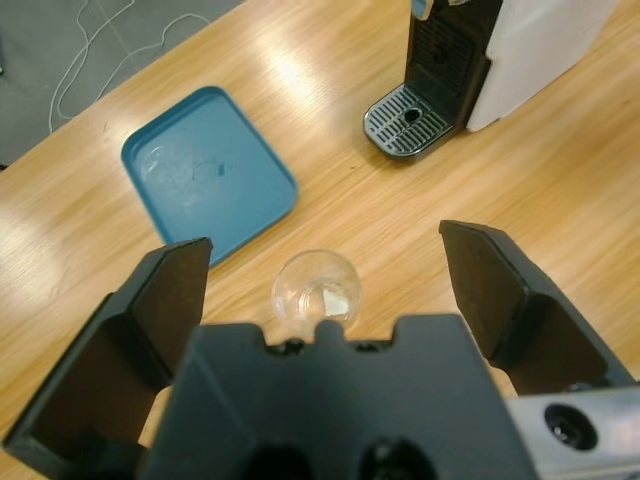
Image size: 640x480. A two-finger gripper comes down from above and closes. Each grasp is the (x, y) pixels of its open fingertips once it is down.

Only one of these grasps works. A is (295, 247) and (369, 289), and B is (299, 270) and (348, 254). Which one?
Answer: A

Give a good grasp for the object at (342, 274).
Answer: [[322, 237], [325, 287]]

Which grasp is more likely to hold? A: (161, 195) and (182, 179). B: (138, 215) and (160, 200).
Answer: B

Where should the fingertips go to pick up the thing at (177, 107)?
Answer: [[250, 142], [267, 130]]

